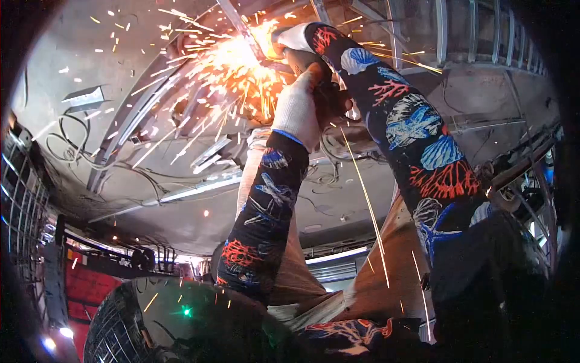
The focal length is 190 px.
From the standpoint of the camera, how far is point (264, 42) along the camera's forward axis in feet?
1.25

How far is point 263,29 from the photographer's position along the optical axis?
361 millimetres

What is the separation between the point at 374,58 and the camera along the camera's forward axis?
0.18 meters

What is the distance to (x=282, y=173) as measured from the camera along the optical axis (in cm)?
24.8
